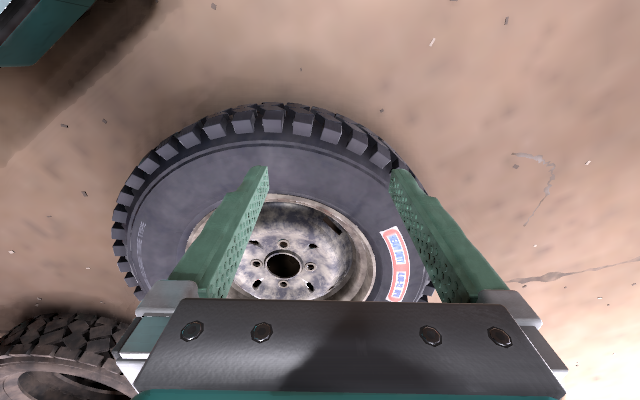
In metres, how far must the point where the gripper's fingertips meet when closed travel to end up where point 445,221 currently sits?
0.079

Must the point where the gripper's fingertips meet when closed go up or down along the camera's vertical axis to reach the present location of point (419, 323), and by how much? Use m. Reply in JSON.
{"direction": "down", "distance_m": 0.043}

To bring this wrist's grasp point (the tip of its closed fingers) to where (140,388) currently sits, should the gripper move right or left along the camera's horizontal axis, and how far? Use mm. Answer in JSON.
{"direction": "left", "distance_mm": 39}

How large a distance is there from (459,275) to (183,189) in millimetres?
343

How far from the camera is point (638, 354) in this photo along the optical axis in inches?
29.35

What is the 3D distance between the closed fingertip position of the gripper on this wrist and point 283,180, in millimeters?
173

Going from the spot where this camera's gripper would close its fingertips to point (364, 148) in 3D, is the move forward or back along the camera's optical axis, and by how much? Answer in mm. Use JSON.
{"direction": "forward", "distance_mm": 147}

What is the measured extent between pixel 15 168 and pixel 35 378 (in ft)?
2.487

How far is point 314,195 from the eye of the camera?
35.0cm

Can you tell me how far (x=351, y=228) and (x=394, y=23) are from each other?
297 mm

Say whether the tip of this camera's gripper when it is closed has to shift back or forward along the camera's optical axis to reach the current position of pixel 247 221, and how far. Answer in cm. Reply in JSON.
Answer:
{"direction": "back", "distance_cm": 4.9}

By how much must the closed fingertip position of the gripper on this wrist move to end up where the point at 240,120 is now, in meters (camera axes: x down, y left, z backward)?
(-0.080, 0.101, -0.130)

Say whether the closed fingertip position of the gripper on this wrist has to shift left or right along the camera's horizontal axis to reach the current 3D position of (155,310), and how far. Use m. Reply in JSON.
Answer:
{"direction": "left", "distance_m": 0.050}

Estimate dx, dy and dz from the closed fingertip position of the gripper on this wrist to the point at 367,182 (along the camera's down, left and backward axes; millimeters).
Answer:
(-9, -57, -163)

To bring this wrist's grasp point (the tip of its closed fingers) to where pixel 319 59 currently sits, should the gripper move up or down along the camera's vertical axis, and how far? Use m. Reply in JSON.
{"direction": "up", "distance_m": 0.192}

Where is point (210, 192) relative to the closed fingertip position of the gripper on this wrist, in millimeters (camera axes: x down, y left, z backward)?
(4, 156, -174)

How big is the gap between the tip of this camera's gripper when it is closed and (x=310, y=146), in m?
0.152

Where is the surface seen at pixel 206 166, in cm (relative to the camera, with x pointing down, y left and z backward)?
(-4.3, 14.5, -32.0)

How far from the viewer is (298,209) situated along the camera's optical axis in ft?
1.375

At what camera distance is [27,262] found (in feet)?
1.878
